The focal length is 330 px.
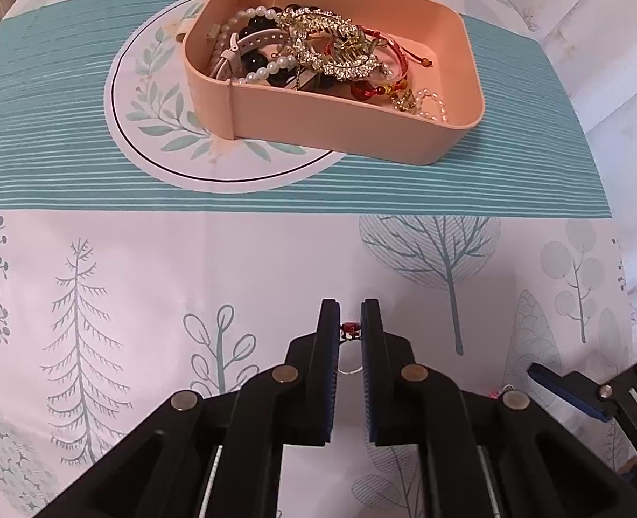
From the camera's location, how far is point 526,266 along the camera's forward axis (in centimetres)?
19.6

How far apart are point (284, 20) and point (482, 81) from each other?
0.18 meters

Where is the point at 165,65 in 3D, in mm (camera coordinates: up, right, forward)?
(130, -111, 186)

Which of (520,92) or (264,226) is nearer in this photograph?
(264,226)

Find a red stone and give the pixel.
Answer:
(350, 329)

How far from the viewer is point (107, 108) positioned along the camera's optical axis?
0.566ft

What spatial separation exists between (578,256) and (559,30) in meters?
0.42

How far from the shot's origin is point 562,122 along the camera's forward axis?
0.24m

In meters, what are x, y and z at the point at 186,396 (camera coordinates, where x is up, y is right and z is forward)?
(-0.035, -0.033, 0.074)

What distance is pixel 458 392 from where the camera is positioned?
0.236ft

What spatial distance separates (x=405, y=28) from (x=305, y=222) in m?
0.18

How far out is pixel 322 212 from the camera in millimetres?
181

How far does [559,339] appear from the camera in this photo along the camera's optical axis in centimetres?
18.8

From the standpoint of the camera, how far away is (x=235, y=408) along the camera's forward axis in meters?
0.07

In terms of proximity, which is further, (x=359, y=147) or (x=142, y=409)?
(x=359, y=147)

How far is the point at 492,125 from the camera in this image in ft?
0.72

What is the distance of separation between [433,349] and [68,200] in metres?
0.23

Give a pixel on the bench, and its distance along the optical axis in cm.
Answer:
[144, 268], 15.9 cm

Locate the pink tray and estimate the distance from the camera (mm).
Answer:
(263,116), 161 mm

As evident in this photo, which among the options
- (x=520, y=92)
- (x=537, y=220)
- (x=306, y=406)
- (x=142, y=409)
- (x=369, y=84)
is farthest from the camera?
(x=520, y=92)
